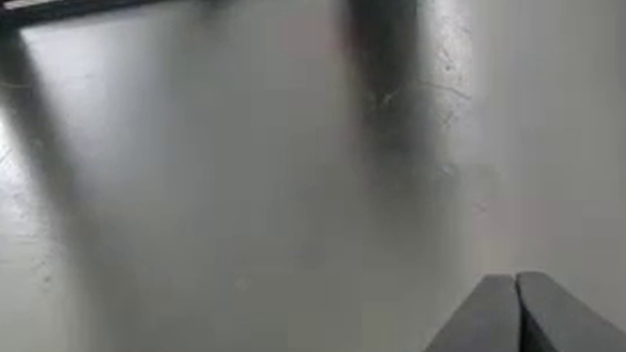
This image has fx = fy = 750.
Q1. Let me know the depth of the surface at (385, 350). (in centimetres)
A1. Approx. 28.1 centimetres

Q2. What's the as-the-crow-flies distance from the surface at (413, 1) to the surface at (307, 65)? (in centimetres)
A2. Approx. 11.8 centimetres

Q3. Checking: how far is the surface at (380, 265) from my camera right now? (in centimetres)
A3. Approx. 32.3 centimetres

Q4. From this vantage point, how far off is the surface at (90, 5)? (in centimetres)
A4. Approx. 73.0 centimetres

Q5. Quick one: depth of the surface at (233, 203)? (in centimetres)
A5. Approx. 39.3 centimetres

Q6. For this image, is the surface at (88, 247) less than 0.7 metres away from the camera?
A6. Yes

